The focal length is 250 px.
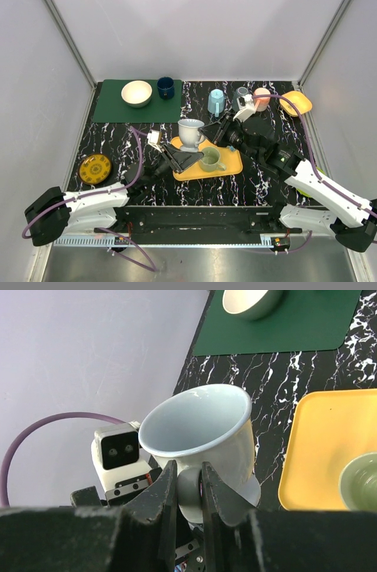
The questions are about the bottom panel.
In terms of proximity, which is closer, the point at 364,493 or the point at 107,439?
the point at 107,439

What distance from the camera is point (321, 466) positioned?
0.406 meters

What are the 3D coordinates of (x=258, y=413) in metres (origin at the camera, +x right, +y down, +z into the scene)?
(0.153, -0.038, 0.534)

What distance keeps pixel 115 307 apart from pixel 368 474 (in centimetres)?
70.7

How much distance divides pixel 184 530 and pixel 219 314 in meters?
0.665

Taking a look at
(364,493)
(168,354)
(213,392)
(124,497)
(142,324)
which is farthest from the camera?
(168,354)

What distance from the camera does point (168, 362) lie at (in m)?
0.818

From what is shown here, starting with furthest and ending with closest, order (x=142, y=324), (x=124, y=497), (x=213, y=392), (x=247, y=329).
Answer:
(x=142, y=324) → (x=247, y=329) → (x=124, y=497) → (x=213, y=392)

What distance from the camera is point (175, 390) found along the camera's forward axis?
80.1 cm

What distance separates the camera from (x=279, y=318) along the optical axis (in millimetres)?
563

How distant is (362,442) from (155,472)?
1.064 feet

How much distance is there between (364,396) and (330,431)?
0.075 meters

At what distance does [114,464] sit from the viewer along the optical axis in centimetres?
26.5

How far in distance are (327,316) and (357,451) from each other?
0.278 meters

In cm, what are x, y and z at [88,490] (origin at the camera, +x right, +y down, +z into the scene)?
(-9.1, 5.5, 22.3)

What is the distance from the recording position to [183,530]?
267 millimetres

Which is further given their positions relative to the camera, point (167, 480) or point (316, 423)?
point (316, 423)

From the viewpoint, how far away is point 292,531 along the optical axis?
3.2cm

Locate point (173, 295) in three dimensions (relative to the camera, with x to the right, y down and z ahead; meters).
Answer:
(-0.046, -0.434, 0.785)

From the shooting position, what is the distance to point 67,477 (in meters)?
0.697

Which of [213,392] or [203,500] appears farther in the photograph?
[213,392]

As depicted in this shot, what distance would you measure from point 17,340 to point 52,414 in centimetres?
18.6

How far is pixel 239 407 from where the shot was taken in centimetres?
17.5
